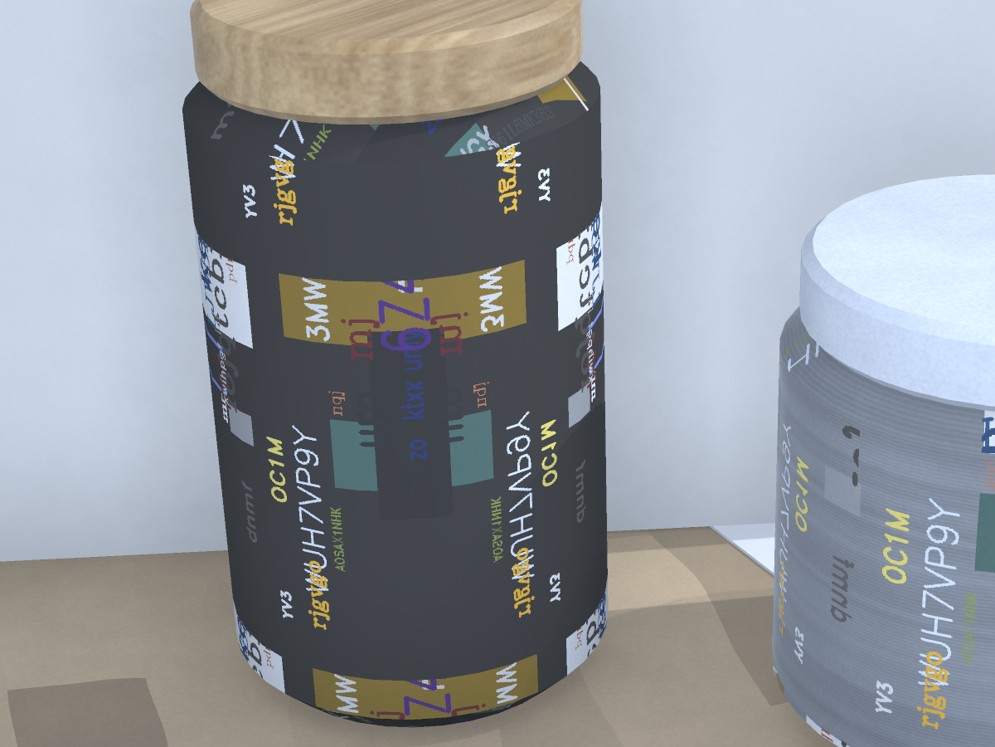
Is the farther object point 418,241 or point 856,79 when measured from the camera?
point 856,79

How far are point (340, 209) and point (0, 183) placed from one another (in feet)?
0.36

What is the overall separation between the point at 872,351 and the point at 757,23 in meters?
0.10

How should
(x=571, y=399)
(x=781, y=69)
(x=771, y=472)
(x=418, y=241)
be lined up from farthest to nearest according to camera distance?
(x=771, y=472) → (x=781, y=69) → (x=571, y=399) → (x=418, y=241)

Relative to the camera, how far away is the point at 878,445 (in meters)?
0.36

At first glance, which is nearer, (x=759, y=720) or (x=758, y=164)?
(x=759, y=720)

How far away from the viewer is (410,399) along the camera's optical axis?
14.73 inches

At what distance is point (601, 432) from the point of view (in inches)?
16.16

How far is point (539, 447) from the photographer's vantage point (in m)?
0.39

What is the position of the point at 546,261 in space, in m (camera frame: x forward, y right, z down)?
(0.375, 0.009, -0.020)

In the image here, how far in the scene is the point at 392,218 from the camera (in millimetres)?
359

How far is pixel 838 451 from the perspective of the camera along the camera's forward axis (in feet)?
1.20

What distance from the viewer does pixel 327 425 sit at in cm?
37.9

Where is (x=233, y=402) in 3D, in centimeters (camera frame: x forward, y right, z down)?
(39.3, -5.0, 0.5)

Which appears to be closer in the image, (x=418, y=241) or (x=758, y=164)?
(x=418, y=241)

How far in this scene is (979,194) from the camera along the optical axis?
39.9 cm

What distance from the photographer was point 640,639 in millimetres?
437

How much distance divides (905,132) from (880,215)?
55mm

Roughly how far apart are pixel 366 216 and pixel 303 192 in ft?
0.04

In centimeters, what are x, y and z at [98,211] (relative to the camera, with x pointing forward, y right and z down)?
(44.0, -8.4, -3.4)

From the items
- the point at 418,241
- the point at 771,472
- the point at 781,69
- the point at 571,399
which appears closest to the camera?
the point at 418,241

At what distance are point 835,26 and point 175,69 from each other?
136mm

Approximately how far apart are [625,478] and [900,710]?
0.370 ft
